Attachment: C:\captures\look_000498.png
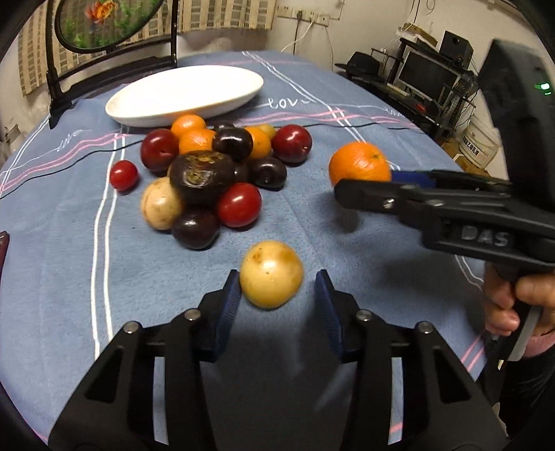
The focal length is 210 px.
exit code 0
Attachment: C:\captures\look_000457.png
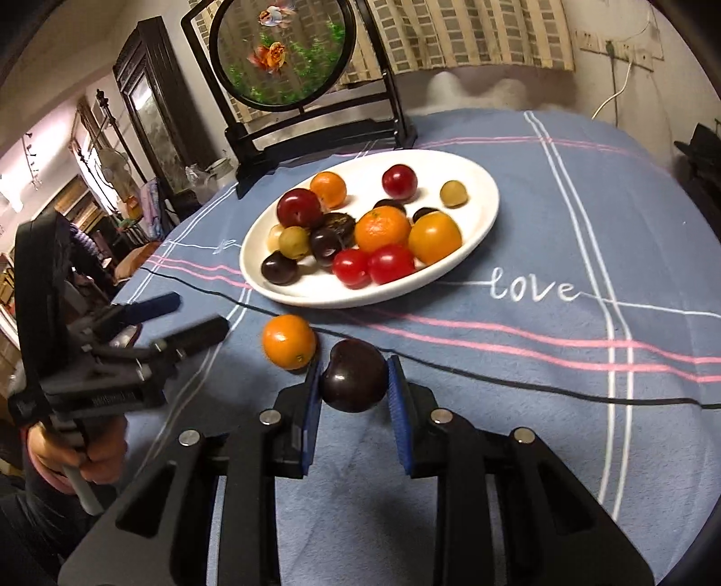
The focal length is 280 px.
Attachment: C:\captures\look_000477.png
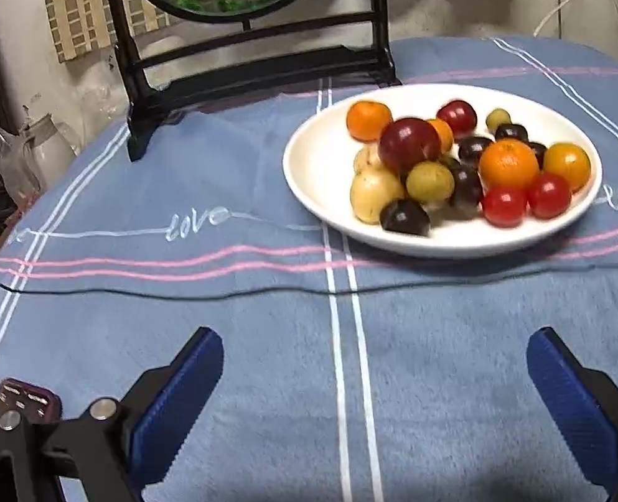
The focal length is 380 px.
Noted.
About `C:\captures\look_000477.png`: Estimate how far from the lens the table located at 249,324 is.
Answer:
Roughly 22.2 cm.
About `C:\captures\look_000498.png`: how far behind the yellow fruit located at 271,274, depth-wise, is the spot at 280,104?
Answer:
Just about 18.6 cm.
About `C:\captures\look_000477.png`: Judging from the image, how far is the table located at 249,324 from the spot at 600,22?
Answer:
139.2 cm
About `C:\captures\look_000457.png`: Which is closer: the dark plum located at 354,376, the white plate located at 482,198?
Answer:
the dark plum
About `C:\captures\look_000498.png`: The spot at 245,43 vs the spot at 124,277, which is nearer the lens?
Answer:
The spot at 124,277 is closer to the camera.
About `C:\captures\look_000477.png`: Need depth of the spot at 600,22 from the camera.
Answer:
About 81.7 cm.
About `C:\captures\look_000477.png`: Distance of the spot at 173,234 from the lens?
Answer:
It's about 29.9 cm away.
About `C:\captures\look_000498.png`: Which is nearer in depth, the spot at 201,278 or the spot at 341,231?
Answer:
Going with the spot at 201,278.
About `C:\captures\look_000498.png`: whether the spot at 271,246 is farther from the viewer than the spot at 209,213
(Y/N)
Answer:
N
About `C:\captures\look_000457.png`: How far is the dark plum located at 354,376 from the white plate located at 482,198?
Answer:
I get 19.5 cm.
